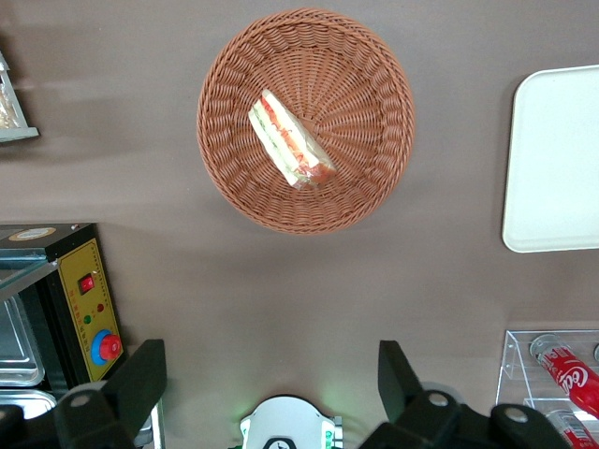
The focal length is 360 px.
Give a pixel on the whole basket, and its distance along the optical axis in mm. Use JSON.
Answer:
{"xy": [233, 168], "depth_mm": 540}

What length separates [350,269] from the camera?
61.1 centimetres

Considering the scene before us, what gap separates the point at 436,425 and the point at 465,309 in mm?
588

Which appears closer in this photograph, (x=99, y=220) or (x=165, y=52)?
(x=165, y=52)

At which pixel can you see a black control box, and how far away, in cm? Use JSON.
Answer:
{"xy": [80, 304], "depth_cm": 57.2}

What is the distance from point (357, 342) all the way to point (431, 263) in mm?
197

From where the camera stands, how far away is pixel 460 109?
516 millimetres

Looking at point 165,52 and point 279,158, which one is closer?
point 279,158

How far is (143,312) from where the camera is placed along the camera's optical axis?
671 millimetres

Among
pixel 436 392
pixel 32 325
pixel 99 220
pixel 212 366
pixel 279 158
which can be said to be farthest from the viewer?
pixel 212 366

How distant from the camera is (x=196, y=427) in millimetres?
755

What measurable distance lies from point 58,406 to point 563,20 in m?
0.639

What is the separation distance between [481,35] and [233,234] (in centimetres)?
46.1

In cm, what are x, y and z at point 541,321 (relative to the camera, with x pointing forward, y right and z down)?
(61.7, 40.9, 15.7)

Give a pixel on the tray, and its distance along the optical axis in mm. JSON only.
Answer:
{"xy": [552, 158], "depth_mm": 527}

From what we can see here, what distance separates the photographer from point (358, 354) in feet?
2.183

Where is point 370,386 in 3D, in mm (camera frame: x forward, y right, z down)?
(687, 129, 299)

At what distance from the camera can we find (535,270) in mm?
587

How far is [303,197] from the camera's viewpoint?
0.559 meters

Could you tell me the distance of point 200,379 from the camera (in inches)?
28.06
